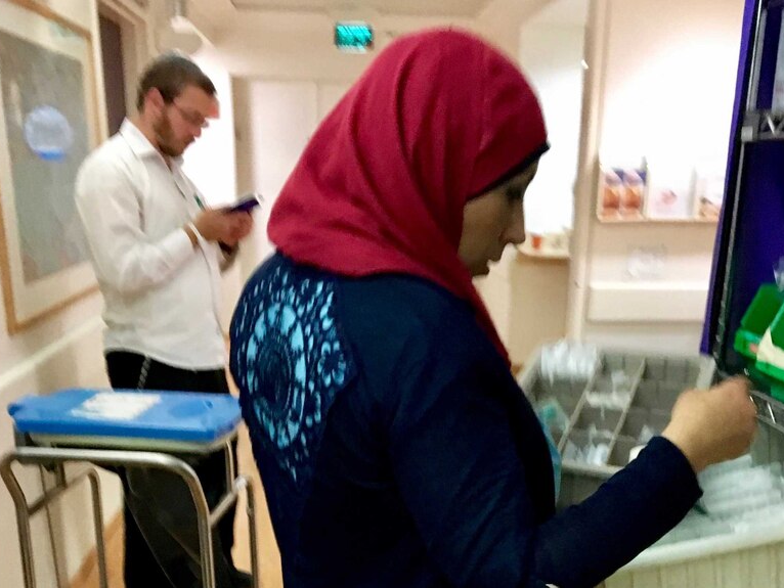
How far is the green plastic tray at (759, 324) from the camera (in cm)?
114.6
